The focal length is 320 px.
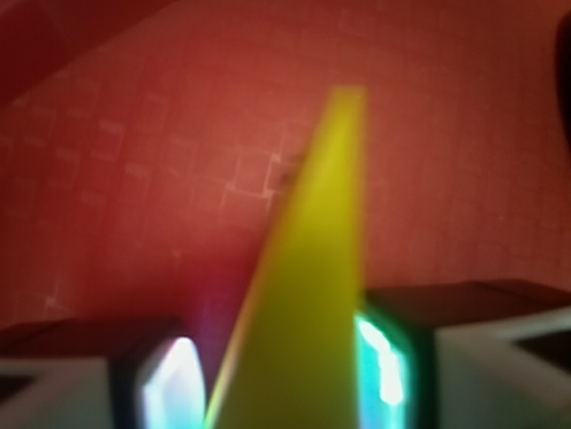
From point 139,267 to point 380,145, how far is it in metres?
0.061

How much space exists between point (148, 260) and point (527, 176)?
0.094m

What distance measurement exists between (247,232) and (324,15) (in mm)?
56

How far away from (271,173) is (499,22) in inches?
3.00

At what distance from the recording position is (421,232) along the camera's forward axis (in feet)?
0.246

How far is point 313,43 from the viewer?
0.075 meters

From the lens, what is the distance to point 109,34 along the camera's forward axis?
6.8cm

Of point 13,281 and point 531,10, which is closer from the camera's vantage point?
point 13,281

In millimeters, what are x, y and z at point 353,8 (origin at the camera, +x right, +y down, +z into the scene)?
(17, -51, 77)

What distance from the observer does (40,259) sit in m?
0.063

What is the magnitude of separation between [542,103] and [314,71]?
0.063 meters

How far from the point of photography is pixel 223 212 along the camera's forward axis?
69mm

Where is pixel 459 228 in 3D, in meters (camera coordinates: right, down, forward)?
(0.042, 0.003, 0.076)

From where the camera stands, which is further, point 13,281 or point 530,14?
point 530,14

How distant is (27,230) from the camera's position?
0.063 metres

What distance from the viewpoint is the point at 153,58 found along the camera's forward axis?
7.0cm

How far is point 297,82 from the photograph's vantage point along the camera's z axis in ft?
0.241

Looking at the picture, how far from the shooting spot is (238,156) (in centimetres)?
7.0

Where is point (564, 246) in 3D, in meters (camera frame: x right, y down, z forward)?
(0.073, 0.008, 0.078)

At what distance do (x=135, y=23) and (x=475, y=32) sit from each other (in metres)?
0.086
